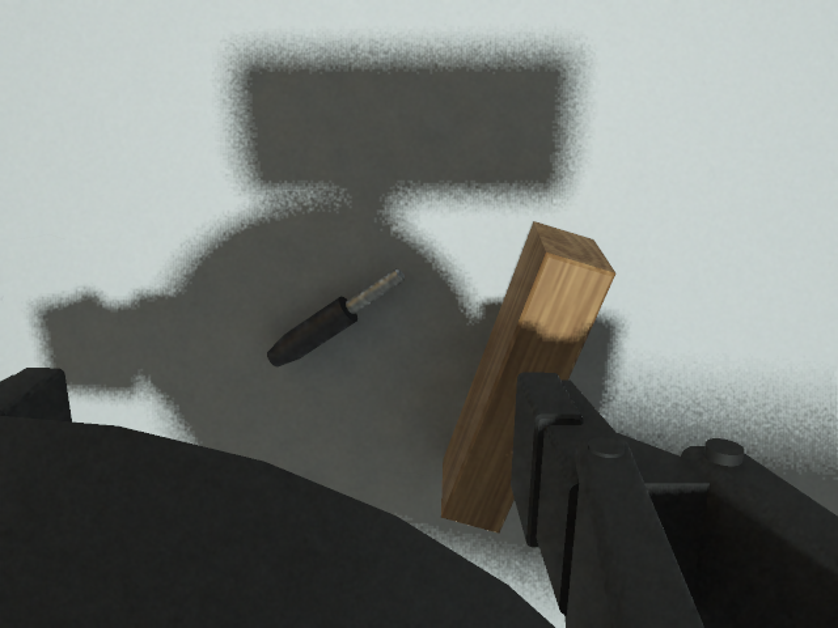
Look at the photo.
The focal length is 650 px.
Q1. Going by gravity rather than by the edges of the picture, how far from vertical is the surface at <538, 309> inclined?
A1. 90 deg.

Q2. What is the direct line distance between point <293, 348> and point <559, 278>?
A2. 8 centimetres.

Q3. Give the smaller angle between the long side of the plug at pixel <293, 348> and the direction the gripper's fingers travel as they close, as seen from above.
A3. 37 deg.

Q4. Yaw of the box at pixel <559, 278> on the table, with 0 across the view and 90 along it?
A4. 74 deg.

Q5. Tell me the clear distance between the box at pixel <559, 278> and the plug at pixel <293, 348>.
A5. 3 centimetres.

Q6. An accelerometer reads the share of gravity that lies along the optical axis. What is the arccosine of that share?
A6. 24 deg.

